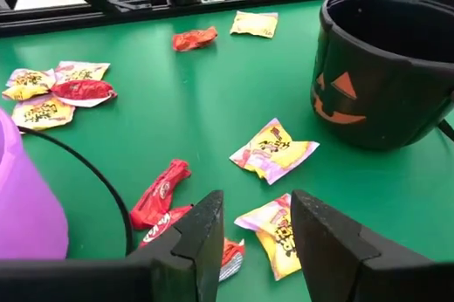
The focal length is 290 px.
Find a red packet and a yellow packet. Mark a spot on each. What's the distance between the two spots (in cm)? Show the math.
Red packet: at (189, 40), depth ≈ 49.1 cm
Yellow packet: at (256, 24), depth ≈ 54.5 cm
Gap in the image plane ≈ 13.2 cm
Depth gap = 54.5 - 49.1 = 5.4 cm
Straight-line distance = √(gap in the image plane² + depth gap²) = √(13.2² + 5.4²) = 14.3 cm
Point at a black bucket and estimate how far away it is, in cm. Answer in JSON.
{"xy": [403, 40], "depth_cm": 36.8}
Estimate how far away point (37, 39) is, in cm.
51.4
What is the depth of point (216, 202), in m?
0.090
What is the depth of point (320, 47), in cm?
31.0
